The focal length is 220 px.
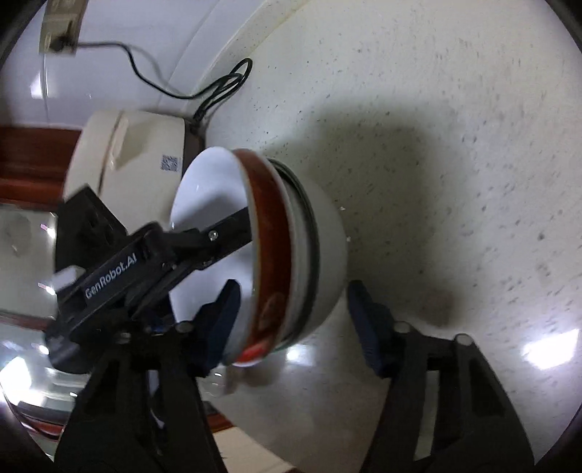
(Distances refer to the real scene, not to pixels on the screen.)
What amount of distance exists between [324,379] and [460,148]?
0.156 m

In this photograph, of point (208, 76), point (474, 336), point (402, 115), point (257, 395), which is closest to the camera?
point (474, 336)

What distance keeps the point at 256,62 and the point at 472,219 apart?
0.305 meters

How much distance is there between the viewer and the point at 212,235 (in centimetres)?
12.4

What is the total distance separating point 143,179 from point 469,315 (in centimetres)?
34.3

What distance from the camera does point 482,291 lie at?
6.9cm

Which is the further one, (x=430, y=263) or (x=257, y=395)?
(x=257, y=395)

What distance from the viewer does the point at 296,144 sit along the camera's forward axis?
161 millimetres

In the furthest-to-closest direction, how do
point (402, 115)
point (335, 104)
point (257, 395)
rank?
1. point (257, 395)
2. point (335, 104)
3. point (402, 115)

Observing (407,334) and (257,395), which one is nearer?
(407,334)

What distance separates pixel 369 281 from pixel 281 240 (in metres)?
0.058

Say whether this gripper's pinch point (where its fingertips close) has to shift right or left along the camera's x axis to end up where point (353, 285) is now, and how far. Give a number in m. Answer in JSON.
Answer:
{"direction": "right", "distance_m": 0.027}

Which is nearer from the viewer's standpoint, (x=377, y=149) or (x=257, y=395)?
(x=377, y=149)

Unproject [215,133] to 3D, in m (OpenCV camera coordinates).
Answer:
(-0.117, -0.145, 0.295)

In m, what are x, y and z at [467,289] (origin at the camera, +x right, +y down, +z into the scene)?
(0.075, 0.025, 0.074)

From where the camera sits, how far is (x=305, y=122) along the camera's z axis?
15.6 centimetres

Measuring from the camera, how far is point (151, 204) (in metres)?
0.248

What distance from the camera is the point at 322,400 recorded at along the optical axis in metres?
0.123

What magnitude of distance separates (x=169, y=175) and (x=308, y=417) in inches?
12.70

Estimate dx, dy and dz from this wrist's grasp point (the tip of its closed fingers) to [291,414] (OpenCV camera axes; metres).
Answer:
(-0.004, 0.119, 0.013)

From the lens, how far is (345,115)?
12.8 cm

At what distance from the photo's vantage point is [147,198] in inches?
9.63

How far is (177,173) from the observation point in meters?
0.280

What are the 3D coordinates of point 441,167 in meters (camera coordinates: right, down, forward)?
(0.069, -0.030, 0.086)

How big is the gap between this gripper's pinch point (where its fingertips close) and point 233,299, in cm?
4.1

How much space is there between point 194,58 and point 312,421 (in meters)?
0.456

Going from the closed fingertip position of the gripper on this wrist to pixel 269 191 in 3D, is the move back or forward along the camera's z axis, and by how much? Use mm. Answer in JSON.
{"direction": "back", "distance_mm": 44}
